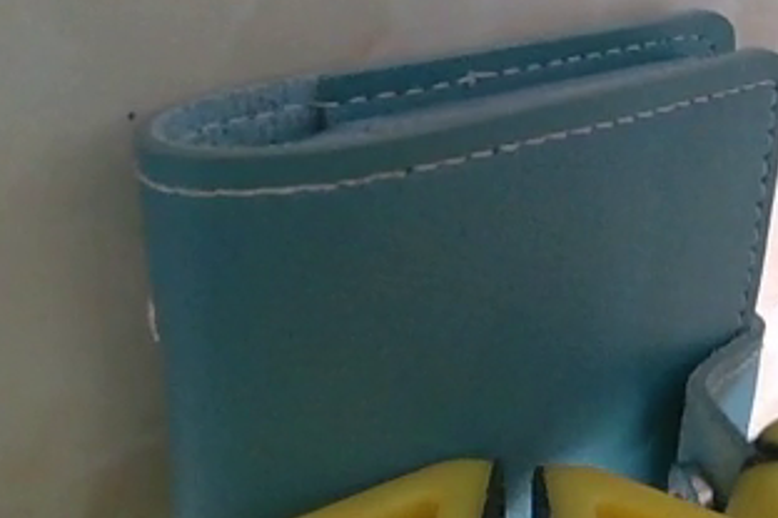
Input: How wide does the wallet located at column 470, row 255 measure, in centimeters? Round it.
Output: I'd say 4 centimeters.
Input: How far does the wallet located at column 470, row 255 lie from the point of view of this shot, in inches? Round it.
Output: Depth: 3 inches.
